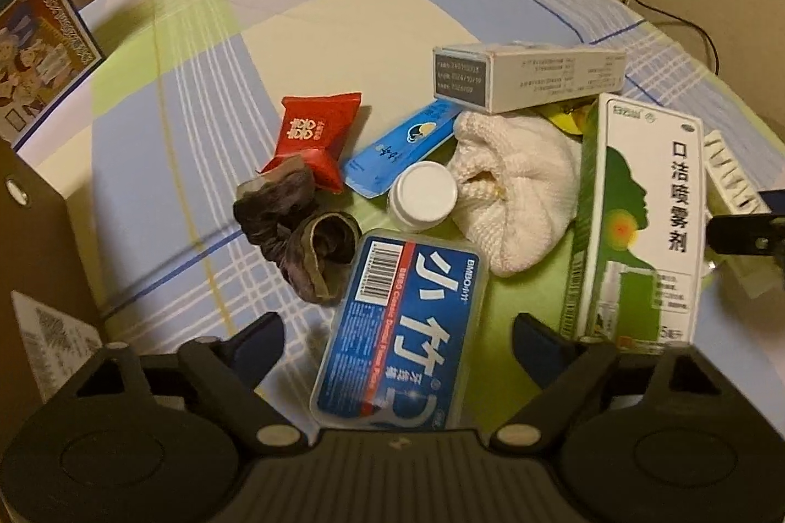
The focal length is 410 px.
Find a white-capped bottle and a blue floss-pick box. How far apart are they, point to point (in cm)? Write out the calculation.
White-capped bottle: at (422, 194), depth ≈ 16.1 cm
Blue floss-pick box: at (403, 309), depth ≈ 15.5 cm
Offset across the image ≈ 4.5 cm
Depth offset = 16.1 − 15.5 = 0.6 cm
Straight-line distance = √(offset across the image² + depth offset²) = √(4.5² + 0.6²) = 4.5 cm
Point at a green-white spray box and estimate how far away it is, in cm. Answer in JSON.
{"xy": [646, 221], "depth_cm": 14.7}
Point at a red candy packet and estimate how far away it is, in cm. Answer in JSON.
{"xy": [315, 133], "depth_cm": 20.6}
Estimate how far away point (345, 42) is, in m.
0.276
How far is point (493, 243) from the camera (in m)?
0.173
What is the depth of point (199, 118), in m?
0.252
